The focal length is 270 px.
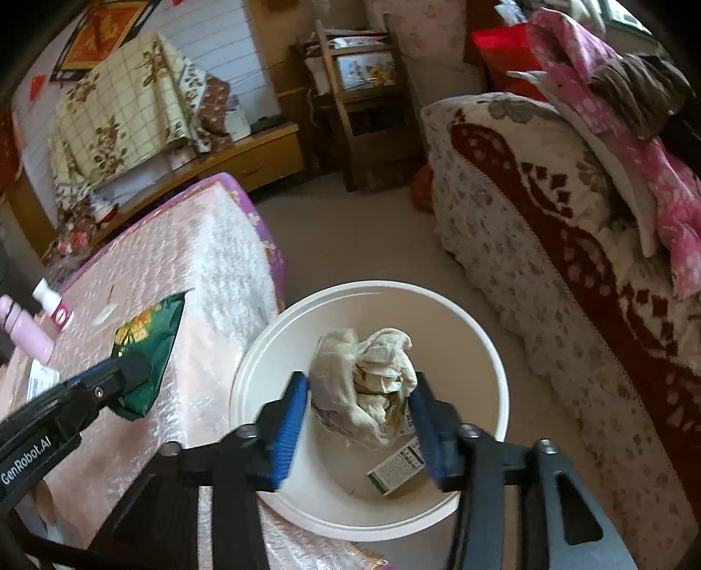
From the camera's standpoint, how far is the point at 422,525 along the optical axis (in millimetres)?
150

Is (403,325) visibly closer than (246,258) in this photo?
Yes

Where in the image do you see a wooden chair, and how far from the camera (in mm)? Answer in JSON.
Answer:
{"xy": [359, 101], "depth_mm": 951}

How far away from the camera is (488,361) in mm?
229

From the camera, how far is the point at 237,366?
269mm

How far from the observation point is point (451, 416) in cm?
8.4

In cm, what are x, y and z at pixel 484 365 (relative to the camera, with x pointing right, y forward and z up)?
(12.7, 23.7, -5.2)

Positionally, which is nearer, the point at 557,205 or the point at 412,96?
the point at 557,205

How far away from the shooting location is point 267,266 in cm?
56.0

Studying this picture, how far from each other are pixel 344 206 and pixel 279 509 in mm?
1199

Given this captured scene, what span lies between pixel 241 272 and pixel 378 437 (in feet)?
1.197

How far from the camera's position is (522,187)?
1.132 ft

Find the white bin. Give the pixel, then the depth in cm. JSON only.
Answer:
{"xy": [272, 351], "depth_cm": 29.5}

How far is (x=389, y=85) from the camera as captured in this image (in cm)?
92.2

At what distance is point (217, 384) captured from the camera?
0.218 metres

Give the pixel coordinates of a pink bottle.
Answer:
(24,329)

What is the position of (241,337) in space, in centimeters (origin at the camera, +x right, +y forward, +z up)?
(-13.7, 31.1, -3.3)

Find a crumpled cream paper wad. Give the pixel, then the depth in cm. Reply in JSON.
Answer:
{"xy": [364, 382], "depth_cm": 12.2}

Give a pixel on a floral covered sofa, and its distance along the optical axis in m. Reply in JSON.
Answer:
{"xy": [548, 228], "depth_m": 0.321}

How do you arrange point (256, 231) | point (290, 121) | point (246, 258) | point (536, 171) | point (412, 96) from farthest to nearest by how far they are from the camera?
point (290, 121) > point (412, 96) > point (256, 231) > point (246, 258) > point (536, 171)

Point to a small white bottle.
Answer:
(55, 305)

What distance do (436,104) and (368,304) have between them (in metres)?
0.547

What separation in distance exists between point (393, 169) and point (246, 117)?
91.1 centimetres
